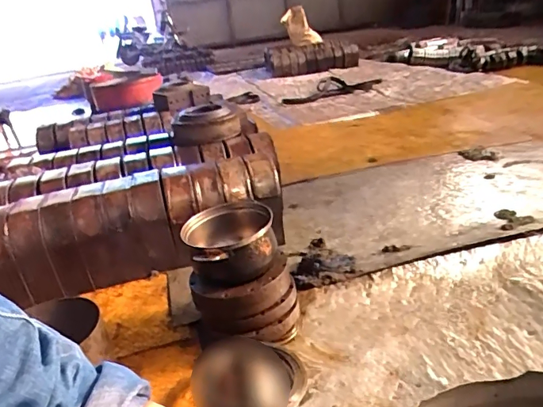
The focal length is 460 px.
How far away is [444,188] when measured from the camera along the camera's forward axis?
5.956ft

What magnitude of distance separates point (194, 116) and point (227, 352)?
110.9cm

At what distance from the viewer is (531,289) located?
3.847 ft

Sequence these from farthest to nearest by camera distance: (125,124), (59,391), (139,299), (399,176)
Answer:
1. (125,124)
2. (399,176)
3. (139,299)
4. (59,391)

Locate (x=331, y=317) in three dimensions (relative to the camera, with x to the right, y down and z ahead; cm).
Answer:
(14.7, 27.7, 111.8)

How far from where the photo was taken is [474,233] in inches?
58.79

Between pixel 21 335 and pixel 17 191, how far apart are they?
164.6 cm

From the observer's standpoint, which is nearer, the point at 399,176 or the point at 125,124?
the point at 399,176

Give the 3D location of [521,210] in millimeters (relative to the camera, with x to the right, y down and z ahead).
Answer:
(881, 24, 1618)

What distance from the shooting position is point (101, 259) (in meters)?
1.435

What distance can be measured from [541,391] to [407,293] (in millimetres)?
694

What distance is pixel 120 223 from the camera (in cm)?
139.9

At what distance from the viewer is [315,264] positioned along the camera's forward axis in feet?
4.117

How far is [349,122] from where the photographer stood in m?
2.864

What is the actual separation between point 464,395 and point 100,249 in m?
1.207

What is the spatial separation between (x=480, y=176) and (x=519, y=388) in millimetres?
1675

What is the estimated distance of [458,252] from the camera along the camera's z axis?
128.8 centimetres

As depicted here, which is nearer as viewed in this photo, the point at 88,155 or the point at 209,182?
the point at 209,182

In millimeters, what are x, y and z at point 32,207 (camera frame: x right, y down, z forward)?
(-755, 11, 1452)

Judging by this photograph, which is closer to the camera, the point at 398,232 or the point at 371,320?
the point at 371,320

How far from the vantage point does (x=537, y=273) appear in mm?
1225

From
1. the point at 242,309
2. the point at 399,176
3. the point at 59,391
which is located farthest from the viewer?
the point at 399,176

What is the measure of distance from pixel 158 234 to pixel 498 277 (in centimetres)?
97.1
